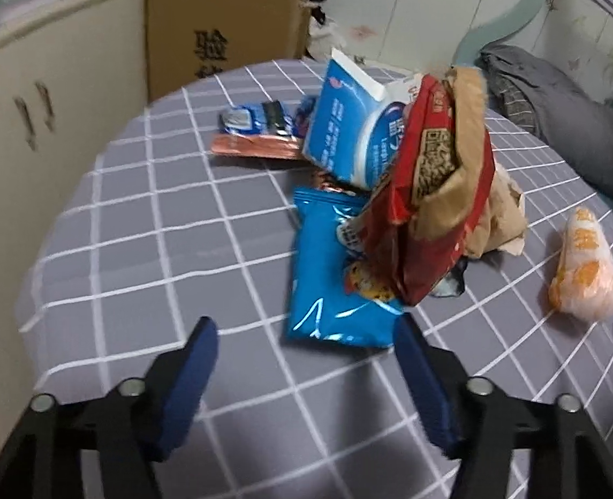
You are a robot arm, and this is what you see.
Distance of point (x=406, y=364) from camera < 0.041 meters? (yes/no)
no
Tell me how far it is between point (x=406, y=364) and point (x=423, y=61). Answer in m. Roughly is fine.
1.73
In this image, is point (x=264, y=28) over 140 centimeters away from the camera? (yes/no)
no
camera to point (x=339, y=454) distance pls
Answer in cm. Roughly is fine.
11
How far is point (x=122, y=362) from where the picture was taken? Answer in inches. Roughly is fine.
5
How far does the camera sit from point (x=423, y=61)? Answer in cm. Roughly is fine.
140
